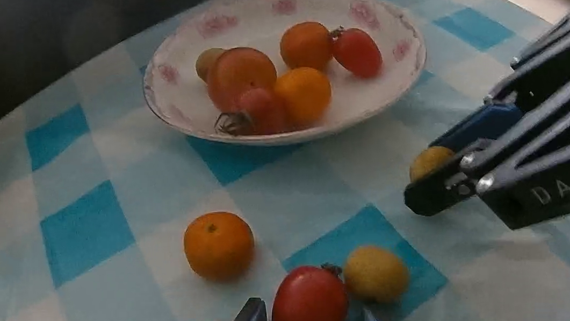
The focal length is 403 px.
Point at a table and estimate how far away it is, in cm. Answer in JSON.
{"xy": [557, 283], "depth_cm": 16.3}
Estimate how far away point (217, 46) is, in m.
0.271
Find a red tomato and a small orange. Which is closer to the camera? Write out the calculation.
Red tomato: pixel (309, 307), depth ≈ 13.4 cm
Small orange: pixel (218, 245), depth ≈ 16.4 cm
Depths: 13.4 < 16.4
Closer to the camera: red tomato
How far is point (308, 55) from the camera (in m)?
0.236
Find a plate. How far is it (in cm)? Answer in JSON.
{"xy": [385, 14], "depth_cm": 25.4}
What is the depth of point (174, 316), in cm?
16.7
